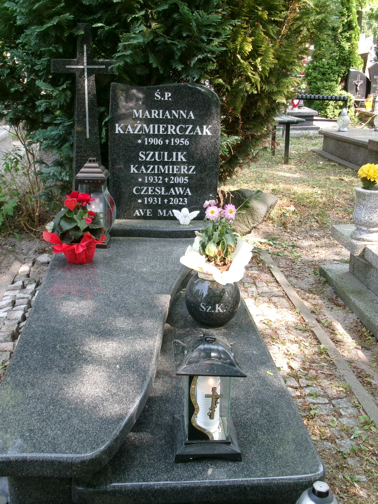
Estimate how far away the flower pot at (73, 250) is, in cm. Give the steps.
Edge pixels: (42, 235), (105, 236)
True size ≈ 29.3 cm
Size in pixels = √((105 − 42)² + (236 − 235)²) = 63 px
Focal length ≈ 540 px
Distance = focal length × true size / size in pixels = 540 × 29.3 / 63 = 251.1 cm
